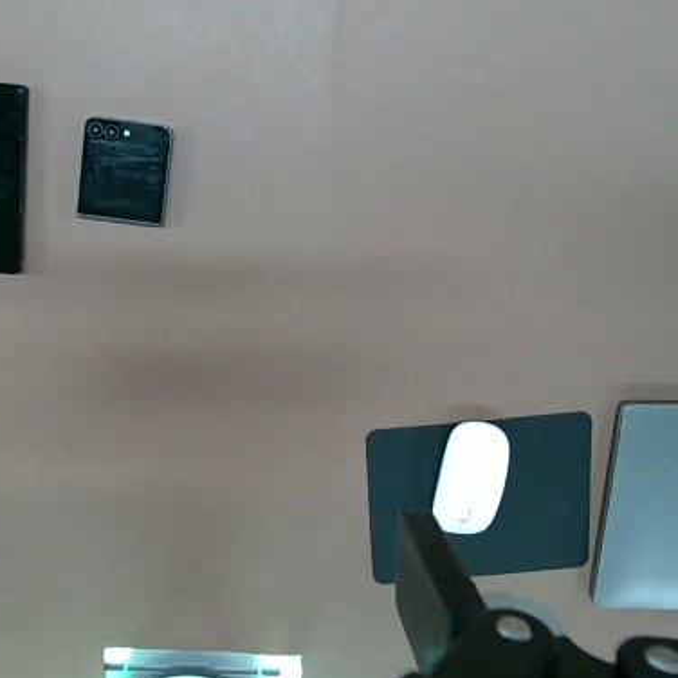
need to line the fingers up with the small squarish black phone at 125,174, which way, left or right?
I'd say left.
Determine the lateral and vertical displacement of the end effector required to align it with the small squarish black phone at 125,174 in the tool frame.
Go 8.3 cm to the left and 10.0 cm up.
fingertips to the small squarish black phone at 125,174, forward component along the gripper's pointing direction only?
The small squarish black phone at 125,174: 42.6 cm.
